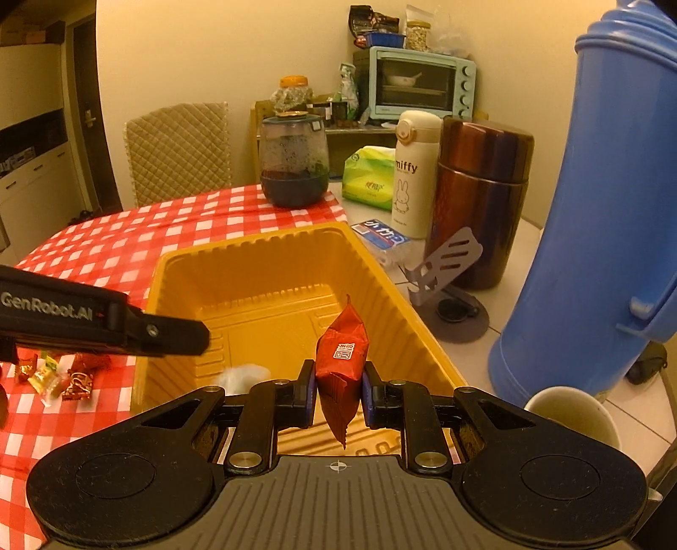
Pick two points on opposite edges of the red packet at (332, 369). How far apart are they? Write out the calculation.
True span: about 1.9 cm
Endpoints: (314, 366), (362, 374)
Span in the image = sqrt((362 - 314)^2 + (374 - 366)^2) = 49 px
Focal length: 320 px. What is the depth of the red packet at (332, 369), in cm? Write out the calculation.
Depth = focal length * true span / span in the image = 320 * 1.9 / 49 = 12.4 cm
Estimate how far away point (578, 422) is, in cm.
16.1
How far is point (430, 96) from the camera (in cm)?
101.6
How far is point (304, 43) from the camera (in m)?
1.02
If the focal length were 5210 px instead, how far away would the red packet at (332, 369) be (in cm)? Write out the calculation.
Depth = focal length * true span / span in the image = 5210 * 1.9 / 49 = 202.0 cm
